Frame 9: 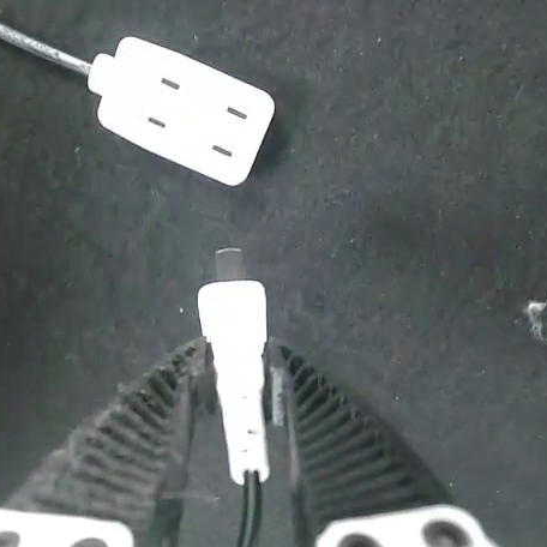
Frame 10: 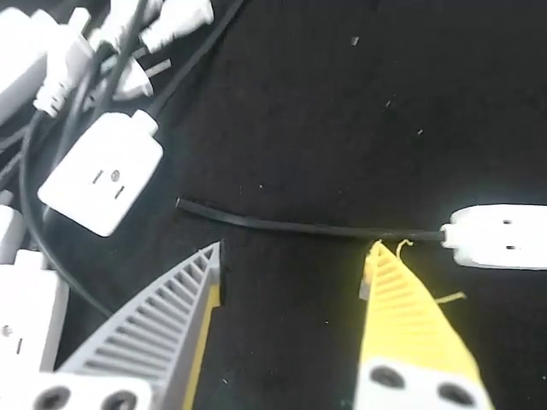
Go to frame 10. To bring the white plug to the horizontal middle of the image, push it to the right.
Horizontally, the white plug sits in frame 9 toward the left.
